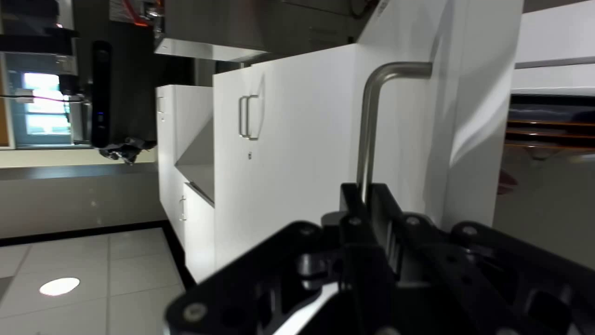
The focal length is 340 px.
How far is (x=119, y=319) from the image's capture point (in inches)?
75.06

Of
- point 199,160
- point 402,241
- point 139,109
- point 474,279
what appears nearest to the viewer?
point 474,279

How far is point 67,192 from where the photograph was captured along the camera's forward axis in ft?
9.169

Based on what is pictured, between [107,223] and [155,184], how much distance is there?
50.9 cm

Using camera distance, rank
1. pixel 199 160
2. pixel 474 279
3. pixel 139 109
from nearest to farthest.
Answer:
pixel 474 279 < pixel 199 160 < pixel 139 109

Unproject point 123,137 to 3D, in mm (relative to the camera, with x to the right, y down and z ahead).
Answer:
(-1196, -209, 2313)

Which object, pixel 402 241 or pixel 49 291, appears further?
pixel 49 291

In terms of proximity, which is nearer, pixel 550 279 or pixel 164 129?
pixel 550 279

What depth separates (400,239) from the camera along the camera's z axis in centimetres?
11.9

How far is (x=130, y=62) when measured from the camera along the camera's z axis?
7.203ft

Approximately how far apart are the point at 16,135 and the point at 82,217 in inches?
53.43

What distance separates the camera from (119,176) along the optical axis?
9.581 feet

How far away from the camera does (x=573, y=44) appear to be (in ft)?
1.198

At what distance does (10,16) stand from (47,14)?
206mm

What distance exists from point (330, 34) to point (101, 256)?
2.476 m

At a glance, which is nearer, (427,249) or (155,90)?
(427,249)

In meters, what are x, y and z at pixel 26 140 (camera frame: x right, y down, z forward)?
(-2.763, -0.283, 3.449)

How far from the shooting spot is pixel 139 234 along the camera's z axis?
9.686ft

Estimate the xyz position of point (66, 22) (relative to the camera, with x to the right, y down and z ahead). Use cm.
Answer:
(-139.7, -87.1, 204.2)

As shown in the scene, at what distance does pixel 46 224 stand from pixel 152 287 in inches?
49.96

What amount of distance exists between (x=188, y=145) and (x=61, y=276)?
1370mm

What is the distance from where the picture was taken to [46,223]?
2773 mm

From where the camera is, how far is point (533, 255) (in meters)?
0.106
